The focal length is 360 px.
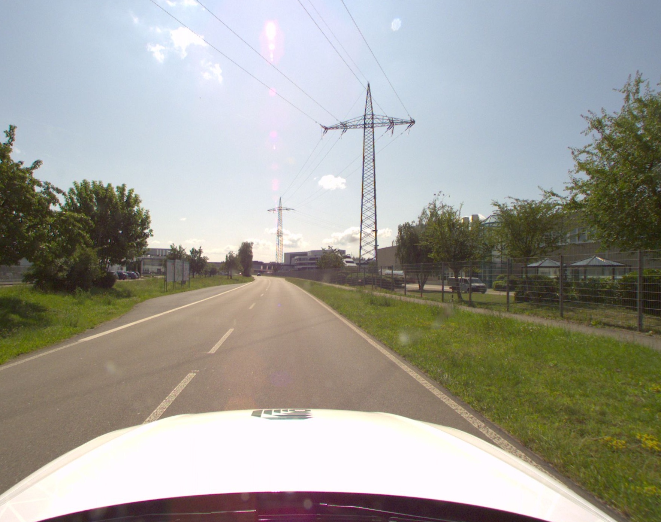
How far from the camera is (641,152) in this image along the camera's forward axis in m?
11.9

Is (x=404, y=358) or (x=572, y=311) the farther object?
(x=572, y=311)

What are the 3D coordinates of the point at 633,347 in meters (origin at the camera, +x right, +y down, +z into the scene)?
(5.23, 1.53, 7.30)

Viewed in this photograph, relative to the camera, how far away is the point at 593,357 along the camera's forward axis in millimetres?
6767

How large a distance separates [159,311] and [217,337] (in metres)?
7.37

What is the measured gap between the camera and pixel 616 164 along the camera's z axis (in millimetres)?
12753

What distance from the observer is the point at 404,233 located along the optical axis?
4755 centimetres

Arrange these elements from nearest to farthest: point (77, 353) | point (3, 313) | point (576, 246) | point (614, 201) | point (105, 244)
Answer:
point (77, 353)
point (3, 313)
point (614, 201)
point (576, 246)
point (105, 244)

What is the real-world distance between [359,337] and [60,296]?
47.2 feet

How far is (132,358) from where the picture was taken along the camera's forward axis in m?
5.95

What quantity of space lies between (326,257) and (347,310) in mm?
48371

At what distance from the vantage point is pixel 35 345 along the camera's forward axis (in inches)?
270

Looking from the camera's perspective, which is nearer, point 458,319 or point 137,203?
point 458,319

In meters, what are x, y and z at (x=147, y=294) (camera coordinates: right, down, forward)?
(-12.53, 2.25, 23.03)

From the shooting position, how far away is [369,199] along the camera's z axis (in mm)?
65030

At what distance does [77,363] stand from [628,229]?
621 inches

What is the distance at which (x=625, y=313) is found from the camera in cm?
1230

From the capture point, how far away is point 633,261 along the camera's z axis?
10.6 meters

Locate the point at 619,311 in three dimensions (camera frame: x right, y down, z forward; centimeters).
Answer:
(867, 157, 1262)

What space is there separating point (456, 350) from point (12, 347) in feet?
29.1

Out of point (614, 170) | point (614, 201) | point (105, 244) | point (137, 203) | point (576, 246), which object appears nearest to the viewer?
point (614, 170)

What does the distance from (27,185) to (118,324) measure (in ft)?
19.1

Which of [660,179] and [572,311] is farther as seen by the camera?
[572,311]
